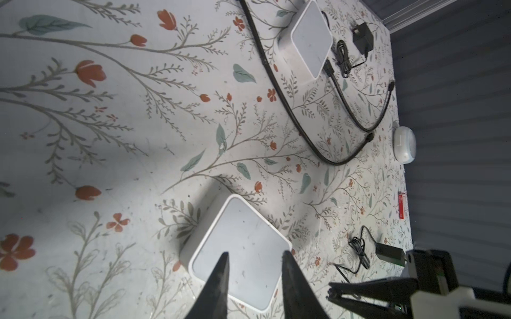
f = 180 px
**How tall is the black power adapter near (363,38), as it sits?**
2.4cm

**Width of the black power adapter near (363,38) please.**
4.5cm

